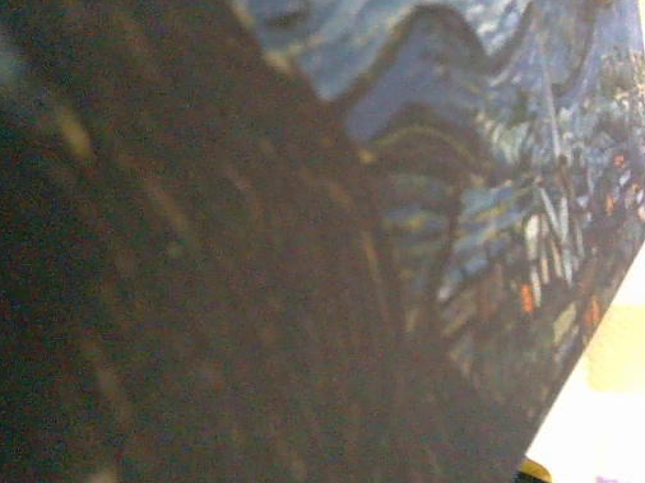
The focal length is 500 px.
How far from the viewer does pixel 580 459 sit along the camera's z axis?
1.410 ft

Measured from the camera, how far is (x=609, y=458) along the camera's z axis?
1.695ft

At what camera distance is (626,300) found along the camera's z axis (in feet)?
1.643

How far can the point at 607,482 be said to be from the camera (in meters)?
0.519

